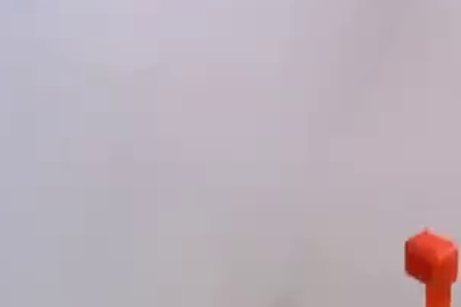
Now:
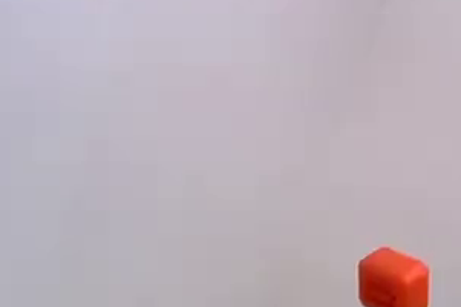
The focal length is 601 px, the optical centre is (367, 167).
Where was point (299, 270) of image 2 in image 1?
[320, 258]
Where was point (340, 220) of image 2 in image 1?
[361, 209]
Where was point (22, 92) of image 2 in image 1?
[59, 87]
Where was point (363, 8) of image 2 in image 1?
[386, 0]
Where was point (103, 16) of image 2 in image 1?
[135, 13]
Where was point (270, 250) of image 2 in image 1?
[292, 238]
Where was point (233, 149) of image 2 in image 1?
[257, 140]
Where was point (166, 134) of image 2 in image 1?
[193, 125]
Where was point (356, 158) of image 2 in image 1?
[377, 149]
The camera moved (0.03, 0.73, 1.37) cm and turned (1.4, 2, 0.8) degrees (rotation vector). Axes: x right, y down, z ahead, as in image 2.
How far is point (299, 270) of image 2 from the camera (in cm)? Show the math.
Match in image 1: (320, 258)
Lens distortion: small
Corrected for the turn = (320, 258) rotated by (-1.4, -2, -0.8) degrees = (300, 274)
Disparity in y = 274 − 270 = 4 px, too small to triangulate
Estimated depth ≈ 101.1 cm
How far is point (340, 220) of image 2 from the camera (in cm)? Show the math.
Match in image 1: (361, 209)
Lens distortion: small
Corrected for the turn = (361, 209) rotated by (-1.4, -2, -0.8) degrees = (341, 224)
Disparity in y = 224 − 220 = 4 px, too small to triangulate
Estimated depth ≈ 96.7 cm
